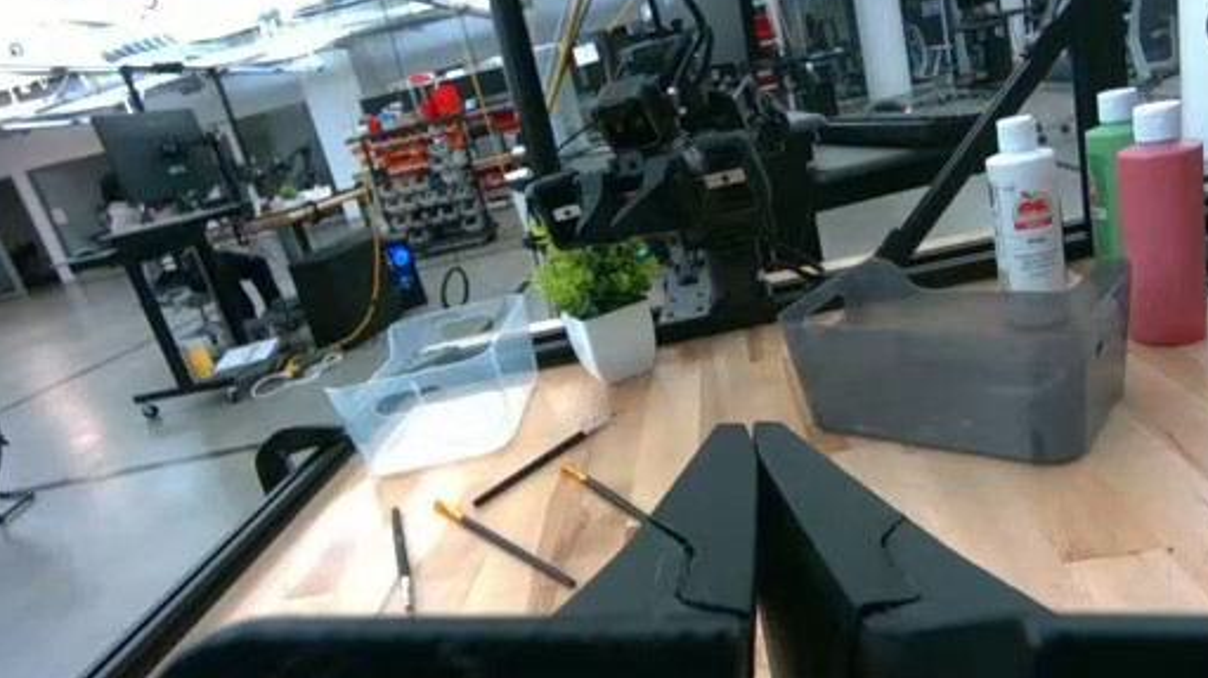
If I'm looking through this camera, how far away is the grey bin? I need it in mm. 441 mm
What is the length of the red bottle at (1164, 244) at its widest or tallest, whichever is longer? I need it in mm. 167 mm
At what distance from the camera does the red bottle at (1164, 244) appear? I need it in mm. 520 mm
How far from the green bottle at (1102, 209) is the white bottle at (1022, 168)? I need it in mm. 141 mm
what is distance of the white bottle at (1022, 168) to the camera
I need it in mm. 531 mm
